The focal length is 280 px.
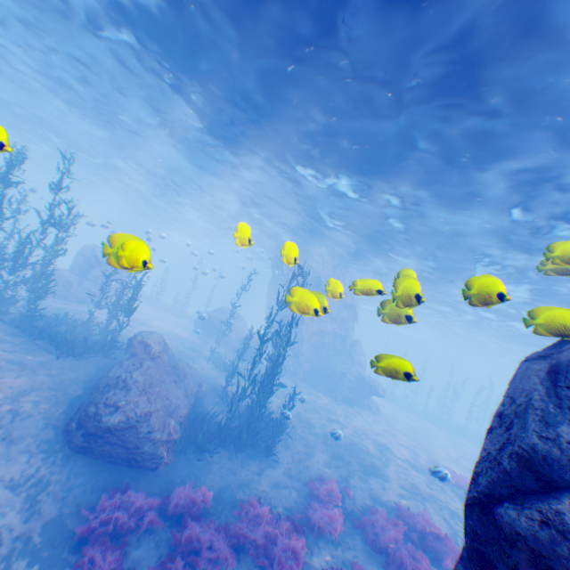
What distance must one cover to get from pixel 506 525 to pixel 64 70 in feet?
77.6

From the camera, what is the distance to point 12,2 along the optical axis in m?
11.9

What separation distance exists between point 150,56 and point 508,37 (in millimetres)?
12448

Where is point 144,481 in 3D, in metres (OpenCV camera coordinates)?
(-4.51, 6.31, 9.16)

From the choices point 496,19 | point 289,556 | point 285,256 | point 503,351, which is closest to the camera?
point 285,256

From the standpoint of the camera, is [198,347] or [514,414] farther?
[198,347]

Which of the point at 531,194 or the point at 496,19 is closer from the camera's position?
the point at 496,19

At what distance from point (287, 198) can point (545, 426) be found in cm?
1858

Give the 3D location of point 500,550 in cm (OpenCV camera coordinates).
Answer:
(232, 286, 306)

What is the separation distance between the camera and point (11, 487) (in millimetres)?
7109

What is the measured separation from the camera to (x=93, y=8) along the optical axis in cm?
1051

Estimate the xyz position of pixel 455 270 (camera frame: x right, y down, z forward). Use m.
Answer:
(12.21, -1.05, 20.41)

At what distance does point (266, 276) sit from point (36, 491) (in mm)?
61064

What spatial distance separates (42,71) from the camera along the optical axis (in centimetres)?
1648

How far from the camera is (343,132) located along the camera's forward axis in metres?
11.6

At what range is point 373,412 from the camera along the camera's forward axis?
1041 inches

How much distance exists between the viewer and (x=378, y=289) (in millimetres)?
5457

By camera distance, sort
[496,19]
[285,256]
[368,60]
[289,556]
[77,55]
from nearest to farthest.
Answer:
[285,256]
[496,19]
[289,556]
[368,60]
[77,55]

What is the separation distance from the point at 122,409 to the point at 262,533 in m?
5.69

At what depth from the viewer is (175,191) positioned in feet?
95.9

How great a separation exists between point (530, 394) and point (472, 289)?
147 cm

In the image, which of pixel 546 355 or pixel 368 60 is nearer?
pixel 546 355

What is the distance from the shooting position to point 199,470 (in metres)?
10.5
